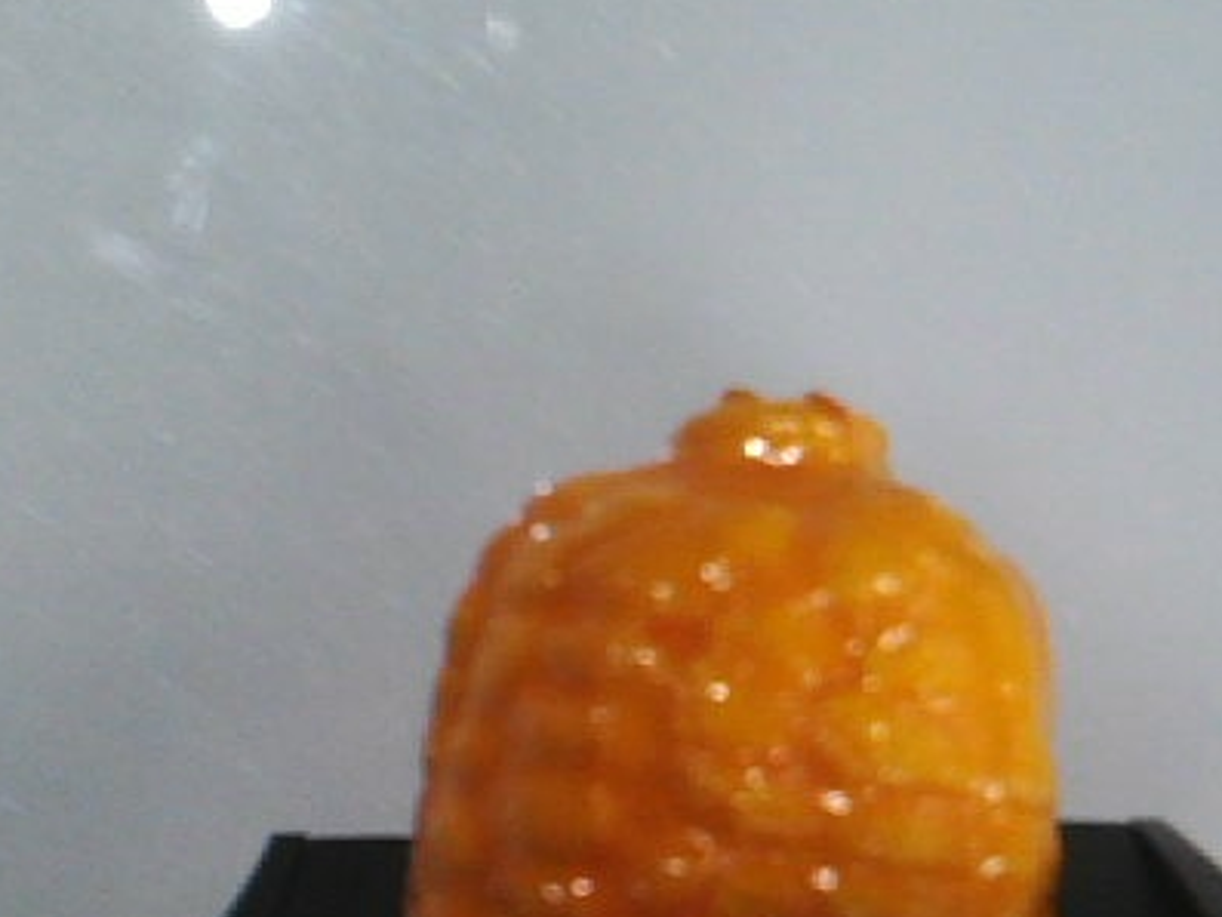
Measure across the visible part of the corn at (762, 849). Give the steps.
Physical size ≈ 4.0 cm
Opposite edges: (417, 849), (1057, 849)
Size in the image = 1057 − 417 = 640 px
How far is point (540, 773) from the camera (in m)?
0.09
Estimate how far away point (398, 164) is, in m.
0.17
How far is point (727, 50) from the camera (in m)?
0.17
